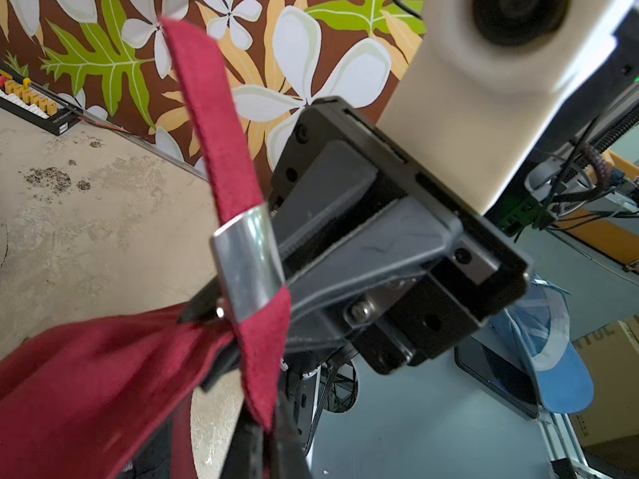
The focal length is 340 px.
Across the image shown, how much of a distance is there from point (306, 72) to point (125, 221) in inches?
13.87

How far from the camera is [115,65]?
1.796 feet

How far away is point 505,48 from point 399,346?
0.101 meters

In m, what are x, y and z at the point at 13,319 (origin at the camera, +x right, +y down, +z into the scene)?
(-0.327, 0.080, 0.315)

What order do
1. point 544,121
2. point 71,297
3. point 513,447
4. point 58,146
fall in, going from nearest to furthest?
point 544,121 → point 71,297 → point 58,146 → point 513,447

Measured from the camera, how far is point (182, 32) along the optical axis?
6.1 cm

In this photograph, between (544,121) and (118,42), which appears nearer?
(544,121)

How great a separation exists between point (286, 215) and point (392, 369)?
8.2cm

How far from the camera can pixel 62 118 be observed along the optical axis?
1.585ft

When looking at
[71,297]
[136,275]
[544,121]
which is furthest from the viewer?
[136,275]

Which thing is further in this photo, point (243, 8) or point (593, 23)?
point (243, 8)

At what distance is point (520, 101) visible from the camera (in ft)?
0.326

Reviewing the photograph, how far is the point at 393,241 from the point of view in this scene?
4.17 inches

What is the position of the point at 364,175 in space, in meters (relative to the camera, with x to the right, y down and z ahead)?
(0.014, -0.021, 0.117)

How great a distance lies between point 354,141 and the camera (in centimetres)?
12.3

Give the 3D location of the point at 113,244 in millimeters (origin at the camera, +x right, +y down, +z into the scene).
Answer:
(-285, 7, 425)

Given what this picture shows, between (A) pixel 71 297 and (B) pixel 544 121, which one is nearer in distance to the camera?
(B) pixel 544 121

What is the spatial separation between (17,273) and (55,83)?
442mm

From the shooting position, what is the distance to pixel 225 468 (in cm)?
6.8

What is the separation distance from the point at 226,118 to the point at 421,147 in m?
0.087

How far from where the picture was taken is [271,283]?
0.247 feet

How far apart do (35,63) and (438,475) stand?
0.930 metres

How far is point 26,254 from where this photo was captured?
1.166 feet
